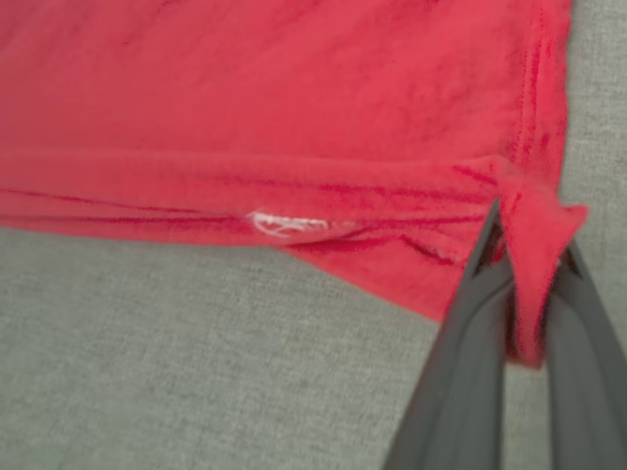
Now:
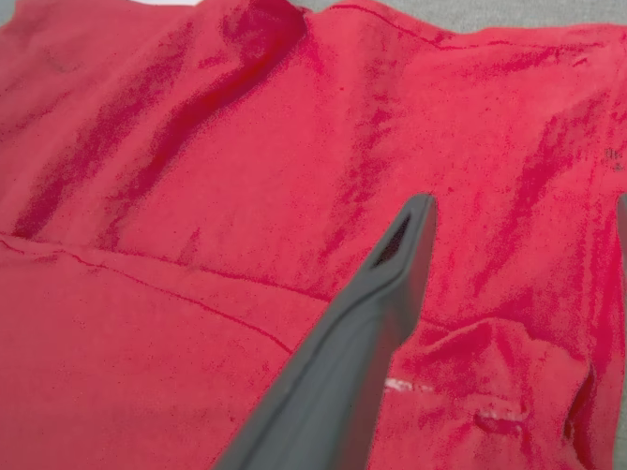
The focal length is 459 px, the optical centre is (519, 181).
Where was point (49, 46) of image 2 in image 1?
out of view
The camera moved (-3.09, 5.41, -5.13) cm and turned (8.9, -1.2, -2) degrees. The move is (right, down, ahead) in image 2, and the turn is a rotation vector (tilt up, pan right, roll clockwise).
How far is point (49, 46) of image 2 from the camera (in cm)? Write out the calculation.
Match in image 1: out of view, so can't triangulate
Depth by eye ≈ 24.6 cm
